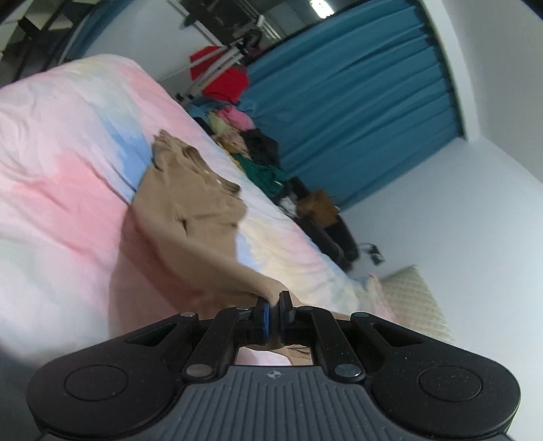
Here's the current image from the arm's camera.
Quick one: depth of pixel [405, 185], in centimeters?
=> ~207.6 cm
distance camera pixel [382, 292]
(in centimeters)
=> ~158.5 cm
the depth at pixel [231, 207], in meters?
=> ~0.635 m
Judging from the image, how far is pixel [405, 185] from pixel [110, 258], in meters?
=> ~2.341 m
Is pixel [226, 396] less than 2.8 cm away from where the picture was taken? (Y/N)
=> N
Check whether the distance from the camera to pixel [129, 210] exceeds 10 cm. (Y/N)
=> Y
